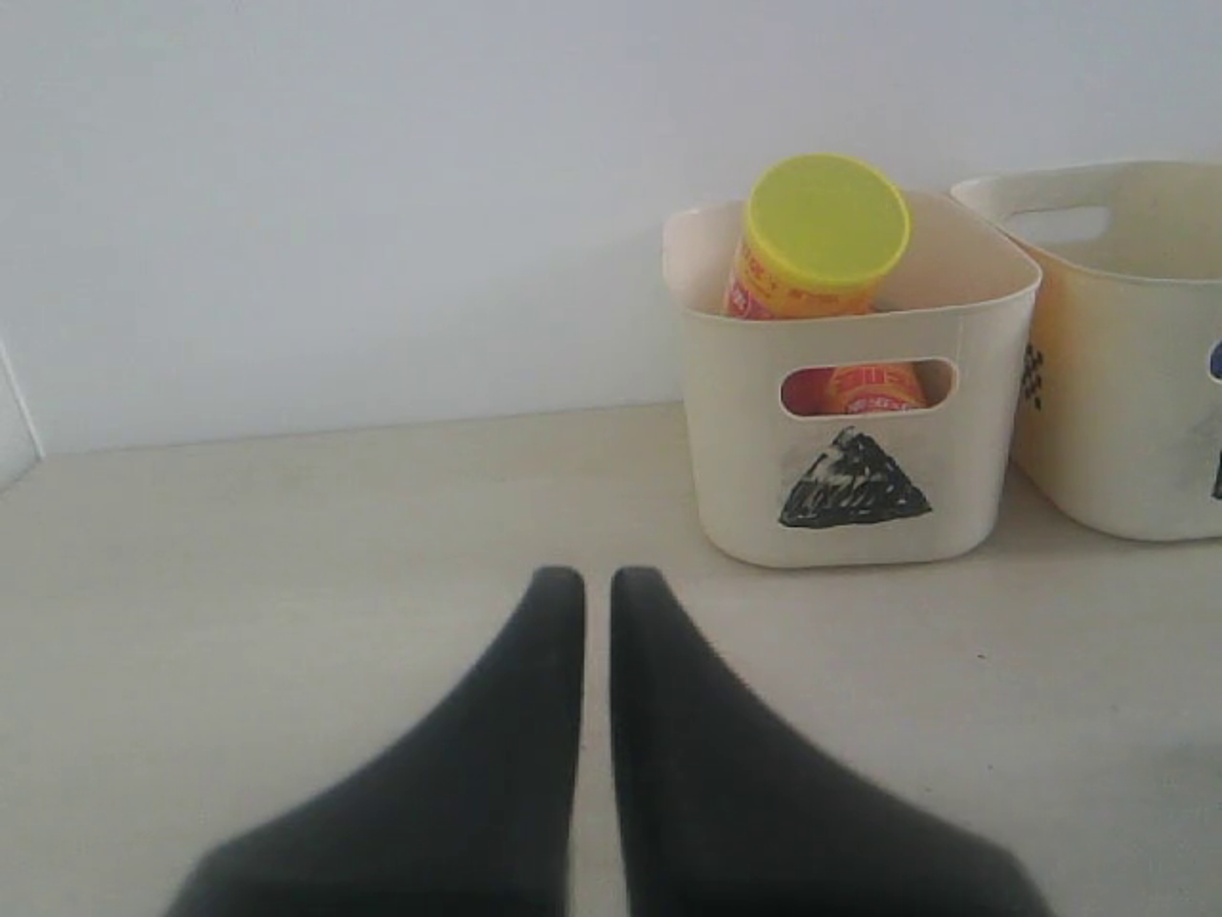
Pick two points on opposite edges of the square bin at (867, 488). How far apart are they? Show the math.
Real size ≈ 15.3 cm
Edges: (684, 391), (1019, 369)
Size in the image = √((1019 − 684)² + (391 − 369)²) = 336 px
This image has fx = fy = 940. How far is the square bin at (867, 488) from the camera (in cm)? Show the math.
Distance = focal length × real size ÷ size in the image = 940 × 15.3 ÷ 336 = 42.8 cm
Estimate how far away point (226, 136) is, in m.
0.60
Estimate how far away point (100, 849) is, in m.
0.37
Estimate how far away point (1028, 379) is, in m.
0.50
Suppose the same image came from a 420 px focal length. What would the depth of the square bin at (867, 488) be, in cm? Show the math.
Distance = focal length × real size ÷ size in the image = 420 × 15.3 ÷ 336 = 19.1 cm
